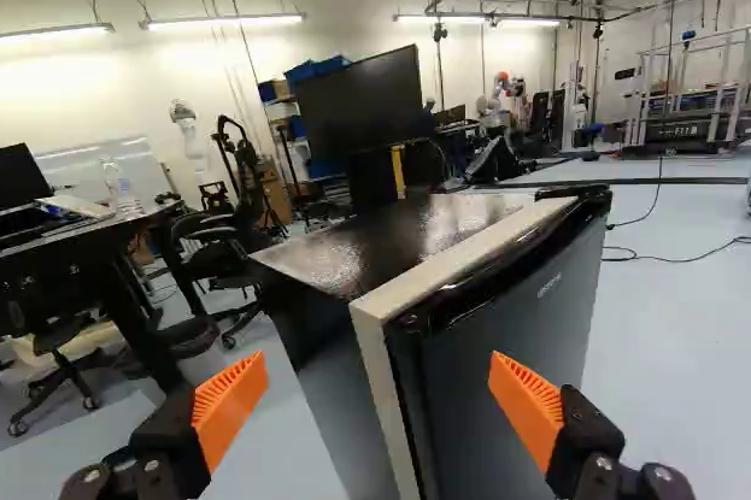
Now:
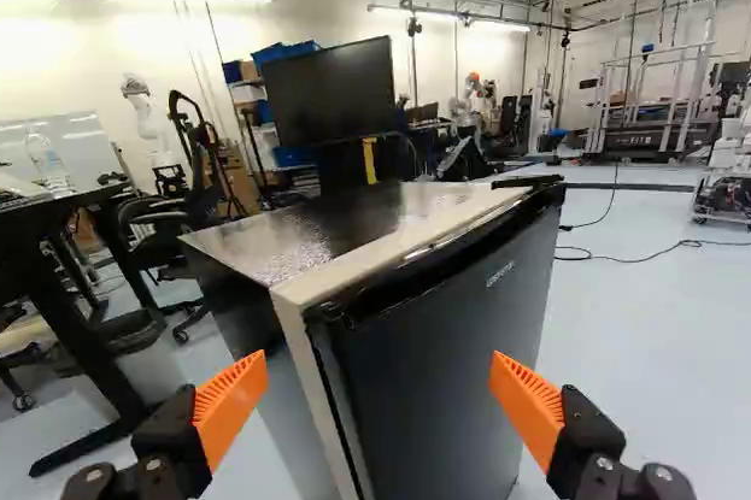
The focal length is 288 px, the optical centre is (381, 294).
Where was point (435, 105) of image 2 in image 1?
[463, 107]
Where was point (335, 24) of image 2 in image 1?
[362, 36]
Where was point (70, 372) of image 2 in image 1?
[137, 375]
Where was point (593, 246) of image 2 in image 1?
[639, 246]
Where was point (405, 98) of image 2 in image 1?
[431, 102]
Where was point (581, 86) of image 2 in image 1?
[617, 76]
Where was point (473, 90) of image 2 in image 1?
[501, 90]
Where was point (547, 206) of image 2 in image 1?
[594, 216]
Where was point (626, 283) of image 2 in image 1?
[676, 284]
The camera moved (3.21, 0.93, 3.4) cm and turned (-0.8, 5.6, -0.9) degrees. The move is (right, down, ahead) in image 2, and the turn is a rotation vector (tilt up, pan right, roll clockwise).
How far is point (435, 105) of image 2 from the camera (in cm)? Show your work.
Match in image 1: (463, 107)
Lens distortion: small
Without the rotation = (463, 107) rotated by (0.8, -5.6, 0.9) degrees = (437, 107)
Parallax in x = 437 - 435 = 2 px, too small to triangulate
Depth ≈ 618.3 cm
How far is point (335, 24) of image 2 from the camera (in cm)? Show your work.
Match in image 1: (362, 36)
Lens distortion: small
Without the rotation = (362, 36) rotated by (0.8, -5.6, 0.9) degrees = (337, 25)
Parallax in x = 337 - 335 = 2 px, too small to triangulate
Depth ≈ 474.5 cm
